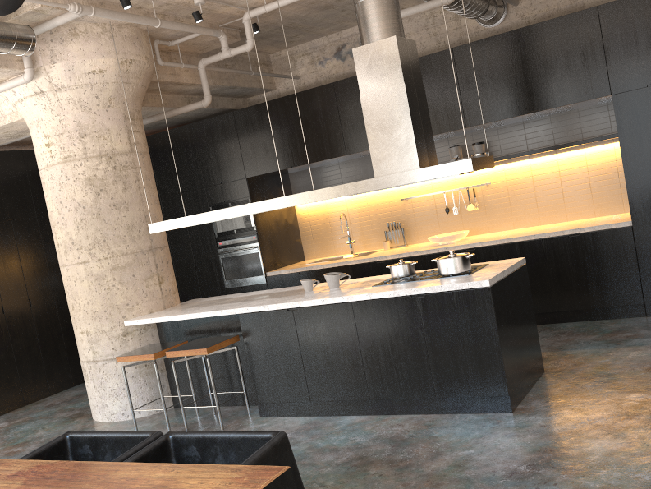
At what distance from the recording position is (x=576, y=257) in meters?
7.36

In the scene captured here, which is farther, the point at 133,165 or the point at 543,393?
the point at 133,165

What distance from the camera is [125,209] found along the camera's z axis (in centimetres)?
690

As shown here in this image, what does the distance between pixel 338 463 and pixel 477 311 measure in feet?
4.60

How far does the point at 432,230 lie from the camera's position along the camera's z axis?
915cm

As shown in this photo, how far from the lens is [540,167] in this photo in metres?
8.40

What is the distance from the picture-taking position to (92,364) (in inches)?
274

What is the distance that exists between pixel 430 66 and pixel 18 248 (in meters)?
5.27

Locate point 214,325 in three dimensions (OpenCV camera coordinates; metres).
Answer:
(-1.02, 0.74, 6.65)

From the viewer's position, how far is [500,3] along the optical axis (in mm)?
8263

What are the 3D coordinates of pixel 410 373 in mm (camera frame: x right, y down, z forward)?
(632, 955, 5375)

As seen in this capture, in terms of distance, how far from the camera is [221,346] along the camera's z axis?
607 cm

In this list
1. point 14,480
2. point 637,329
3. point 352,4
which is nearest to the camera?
point 14,480

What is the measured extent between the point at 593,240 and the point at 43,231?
254 inches

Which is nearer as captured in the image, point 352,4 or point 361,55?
point 361,55

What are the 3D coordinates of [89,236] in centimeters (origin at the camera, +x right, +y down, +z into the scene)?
(-221, -8, 681)

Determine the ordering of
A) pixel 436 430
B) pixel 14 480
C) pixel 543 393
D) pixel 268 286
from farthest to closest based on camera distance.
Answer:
pixel 268 286, pixel 543 393, pixel 436 430, pixel 14 480

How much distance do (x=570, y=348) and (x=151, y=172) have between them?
14.2 ft

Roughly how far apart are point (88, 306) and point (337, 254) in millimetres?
3865

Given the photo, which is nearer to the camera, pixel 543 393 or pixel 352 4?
pixel 543 393

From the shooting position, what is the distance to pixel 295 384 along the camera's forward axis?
5.89 metres

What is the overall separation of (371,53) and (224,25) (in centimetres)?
310

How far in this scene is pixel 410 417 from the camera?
5372 millimetres
